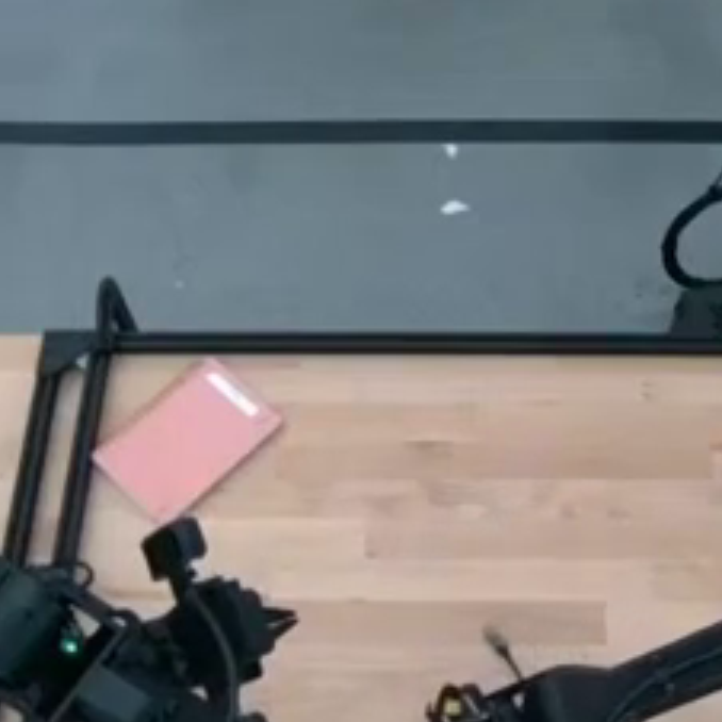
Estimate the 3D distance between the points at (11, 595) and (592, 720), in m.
0.40
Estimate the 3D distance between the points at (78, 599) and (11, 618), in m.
0.04
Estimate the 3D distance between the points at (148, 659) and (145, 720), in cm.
9.3
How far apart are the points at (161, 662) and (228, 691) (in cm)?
7.4
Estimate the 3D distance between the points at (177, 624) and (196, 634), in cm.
1.6
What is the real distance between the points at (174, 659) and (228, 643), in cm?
4.5
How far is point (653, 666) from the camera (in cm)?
72.9
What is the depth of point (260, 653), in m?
0.68
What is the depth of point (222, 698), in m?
0.73
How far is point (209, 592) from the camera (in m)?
0.67
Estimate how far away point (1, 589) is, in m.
0.60
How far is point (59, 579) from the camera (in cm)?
62.5
